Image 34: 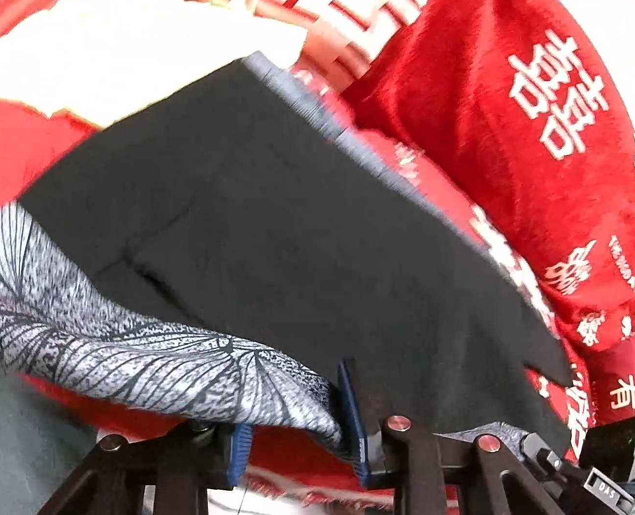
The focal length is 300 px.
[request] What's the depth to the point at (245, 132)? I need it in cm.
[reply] approximately 20.0 centimeters
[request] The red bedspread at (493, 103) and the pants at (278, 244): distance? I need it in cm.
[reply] approximately 51.0 centimeters
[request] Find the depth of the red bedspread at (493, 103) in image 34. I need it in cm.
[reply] approximately 42.9 centimeters
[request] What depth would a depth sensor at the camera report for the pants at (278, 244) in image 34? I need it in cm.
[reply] approximately 18.0 centimeters
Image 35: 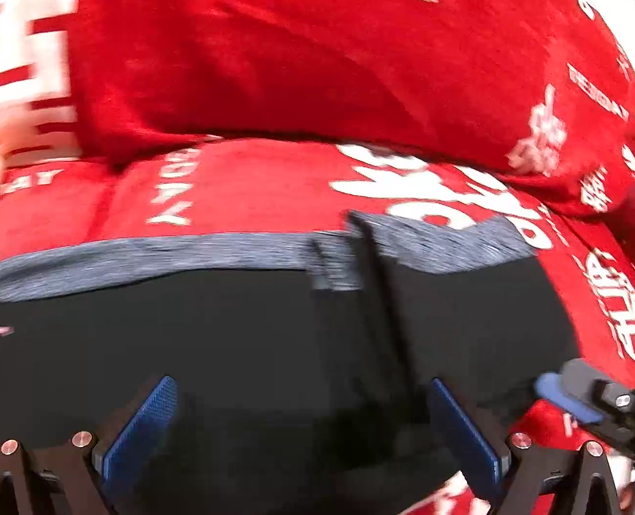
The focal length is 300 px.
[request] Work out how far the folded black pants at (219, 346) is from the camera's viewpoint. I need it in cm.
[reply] approximately 15.3 centimeters
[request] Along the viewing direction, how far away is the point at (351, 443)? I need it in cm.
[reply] approximately 13.5 centimeters
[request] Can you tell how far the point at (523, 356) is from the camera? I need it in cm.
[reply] approximately 15.9 centimeters
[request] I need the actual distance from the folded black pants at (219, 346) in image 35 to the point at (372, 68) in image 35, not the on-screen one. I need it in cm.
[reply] approximately 31.6 centimeters
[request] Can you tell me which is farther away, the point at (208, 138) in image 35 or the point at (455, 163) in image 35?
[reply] the point at (455, 163) in image 35
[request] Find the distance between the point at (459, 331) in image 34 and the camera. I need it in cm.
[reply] approximately 26.4 centimeters
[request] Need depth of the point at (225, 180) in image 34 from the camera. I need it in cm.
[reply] approximately 17.6 centimeters
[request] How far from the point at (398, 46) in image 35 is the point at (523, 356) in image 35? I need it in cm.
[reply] approximately 32.7 centimeters
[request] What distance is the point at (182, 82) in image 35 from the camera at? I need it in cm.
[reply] approximately 25.7 centimeters
